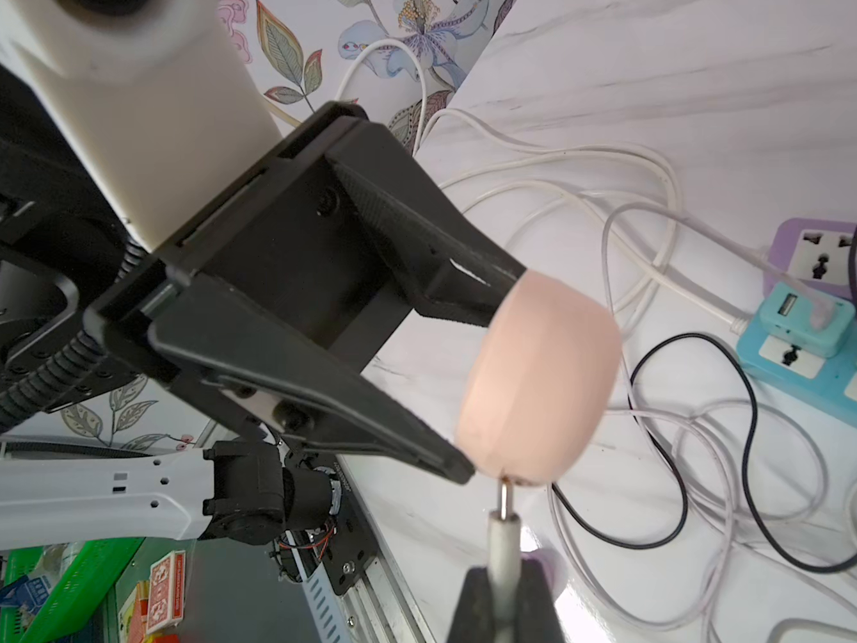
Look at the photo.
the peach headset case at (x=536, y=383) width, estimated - 1.1 inches
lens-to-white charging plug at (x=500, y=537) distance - 3.3 inches
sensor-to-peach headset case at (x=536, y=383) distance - 3.3 inches
